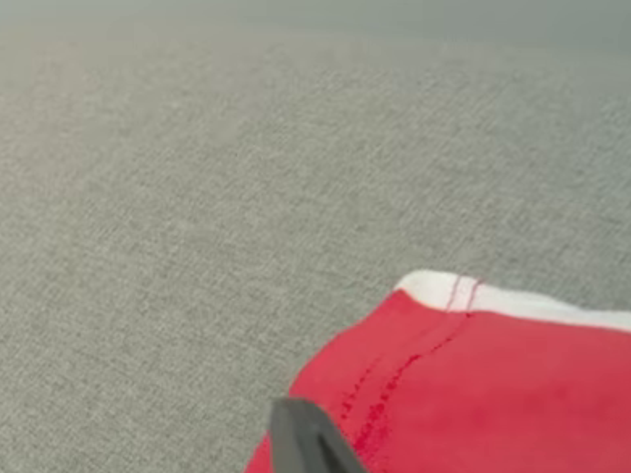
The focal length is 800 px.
The picture puts point (x=86, y=446) at a depth of 22.7 centimetres.
Point (x=23, y=171) lies at roughly 34.6 centimetres from the camera.
From the lens, point (x=502, y=468) is about 14.9 centimetres away.
